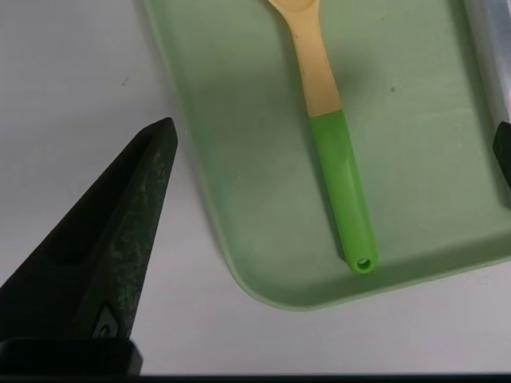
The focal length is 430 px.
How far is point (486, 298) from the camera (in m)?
0.211
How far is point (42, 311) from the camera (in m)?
0.065
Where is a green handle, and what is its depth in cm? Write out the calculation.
Pixel: (329, 125)
Edge pixels: (329, 197), (362, 189)
Apparent span = sqrt((362 - 329)^2 + (197 - 189)^2) = 34 px
True span ≈ 1.4 cm
Distance from the camera = focal length * true span / apparent span = 430 * 1.4 / 34 = 17.7 cm
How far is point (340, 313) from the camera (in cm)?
21.0
